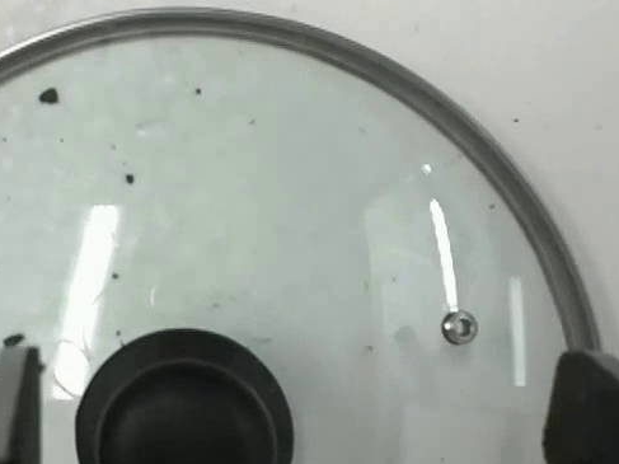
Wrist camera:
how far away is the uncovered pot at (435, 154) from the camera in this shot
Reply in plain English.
I can't tell, because I don't see any uncovered pot.

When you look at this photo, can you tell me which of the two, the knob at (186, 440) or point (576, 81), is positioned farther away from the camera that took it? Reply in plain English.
Ranking the knob at (186, 440) and point (576, 81) by depth, the farther comes out as point (576, 81).

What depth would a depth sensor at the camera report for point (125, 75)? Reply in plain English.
The distance from the camera to point (125, 75) is 12.0 inches.

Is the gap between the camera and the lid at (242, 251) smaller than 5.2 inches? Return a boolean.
False

